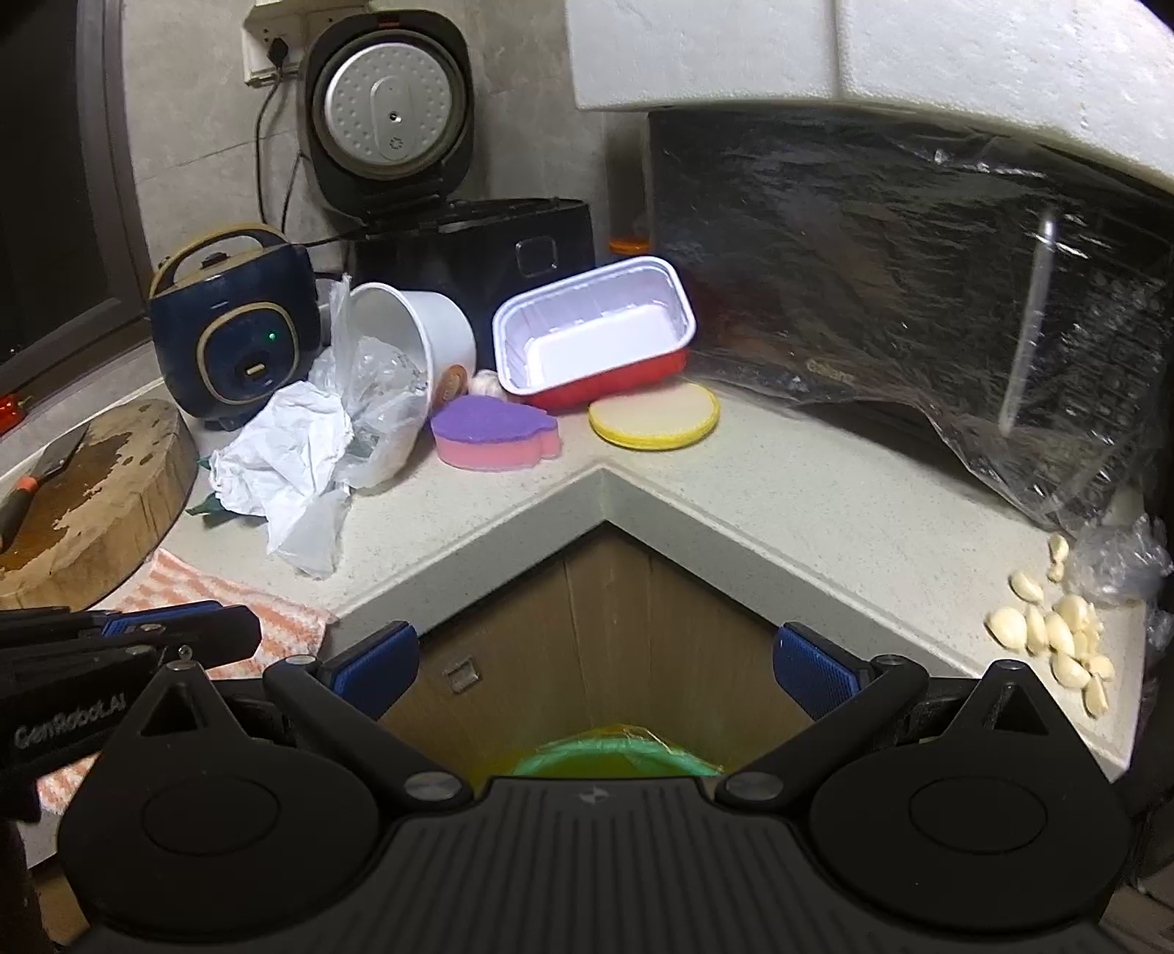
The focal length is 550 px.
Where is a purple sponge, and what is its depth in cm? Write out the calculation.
Location: (478, 432)
Edges: (432, 430), (559, 435)
Size in pixels = √((559 - 432)² + (435 - 430)²) = 127 px
Actual size ≈ 10.5 cm
Depth = focal length · actual size / size in pixels = 550 · 10.5 / 127 = 45.5 cm
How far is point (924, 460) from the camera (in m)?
0.400
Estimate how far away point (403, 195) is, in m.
0.670
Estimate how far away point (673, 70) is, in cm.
33.0
